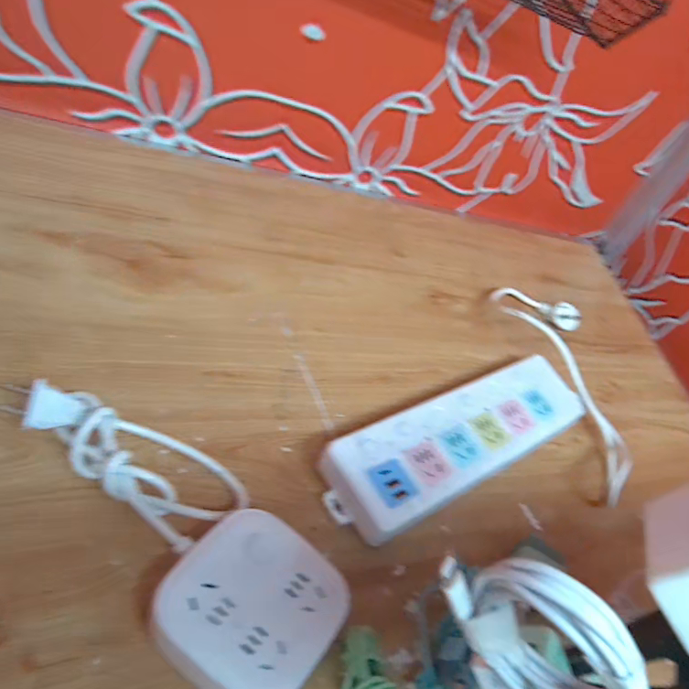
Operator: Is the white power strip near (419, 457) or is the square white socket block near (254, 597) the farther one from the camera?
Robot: The white power strip
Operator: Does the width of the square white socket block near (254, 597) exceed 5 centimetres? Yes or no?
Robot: Yes
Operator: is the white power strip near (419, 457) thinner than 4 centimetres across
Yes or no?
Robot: No
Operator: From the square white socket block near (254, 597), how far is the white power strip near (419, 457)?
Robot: Around 0.177 metres
